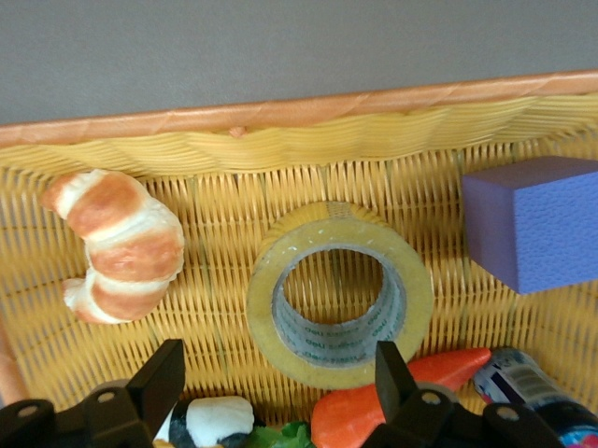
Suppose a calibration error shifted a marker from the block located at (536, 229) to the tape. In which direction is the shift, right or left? Left.
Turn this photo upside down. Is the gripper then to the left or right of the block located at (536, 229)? Right.
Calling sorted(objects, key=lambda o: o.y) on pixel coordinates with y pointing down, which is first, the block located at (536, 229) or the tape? The block.
